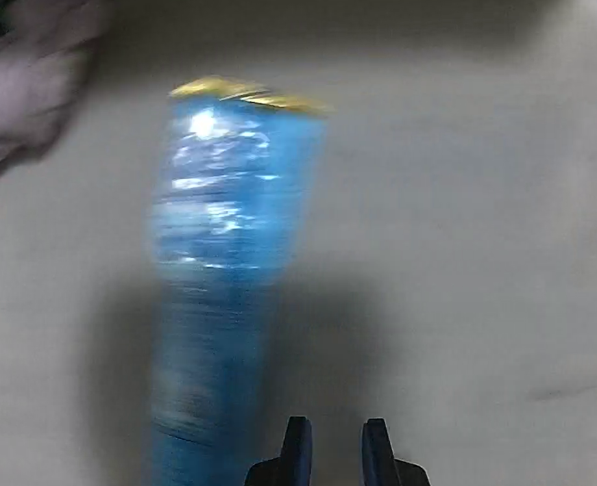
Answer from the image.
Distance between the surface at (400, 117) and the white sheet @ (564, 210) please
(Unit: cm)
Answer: Around 5.8 centimetres.
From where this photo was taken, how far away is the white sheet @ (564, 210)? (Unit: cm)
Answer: Around 10.5 centimetres.
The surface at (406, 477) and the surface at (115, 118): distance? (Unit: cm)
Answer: Around 13.2 centimetres.
